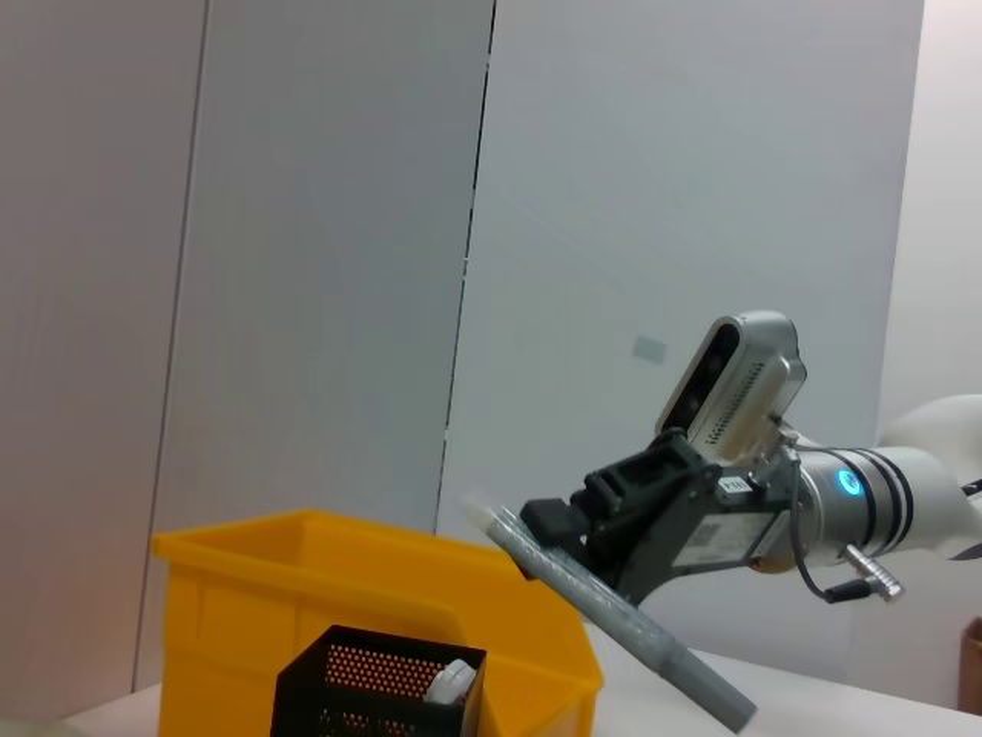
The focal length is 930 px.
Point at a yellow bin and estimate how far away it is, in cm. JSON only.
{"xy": [257, 587], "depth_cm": 47.6}
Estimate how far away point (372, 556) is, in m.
0.594
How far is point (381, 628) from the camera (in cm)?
44.6
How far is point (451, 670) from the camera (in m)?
0.347
